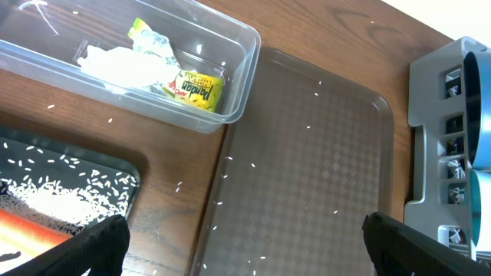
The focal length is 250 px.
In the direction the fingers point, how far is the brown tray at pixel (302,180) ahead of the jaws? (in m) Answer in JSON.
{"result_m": 0.247}

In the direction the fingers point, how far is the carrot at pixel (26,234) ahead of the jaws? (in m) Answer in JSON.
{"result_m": 0.108}

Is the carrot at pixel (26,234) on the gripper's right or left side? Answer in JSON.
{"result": "left"}

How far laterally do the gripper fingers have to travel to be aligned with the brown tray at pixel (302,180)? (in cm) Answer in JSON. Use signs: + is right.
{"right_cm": 8.5}

